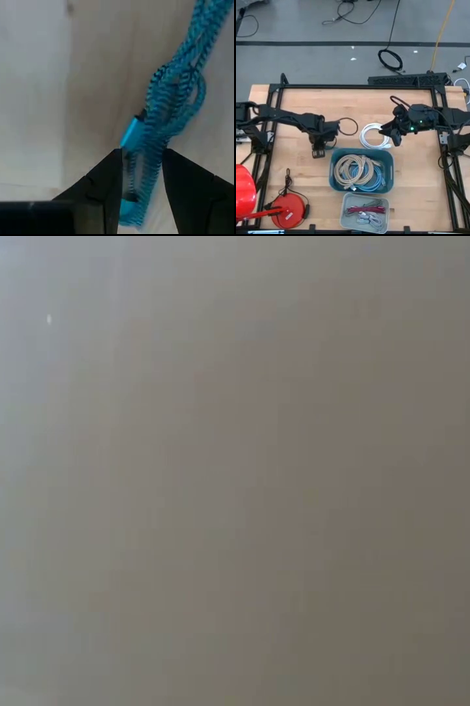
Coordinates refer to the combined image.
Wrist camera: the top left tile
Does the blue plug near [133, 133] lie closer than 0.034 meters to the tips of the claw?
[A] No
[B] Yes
[B] Yes
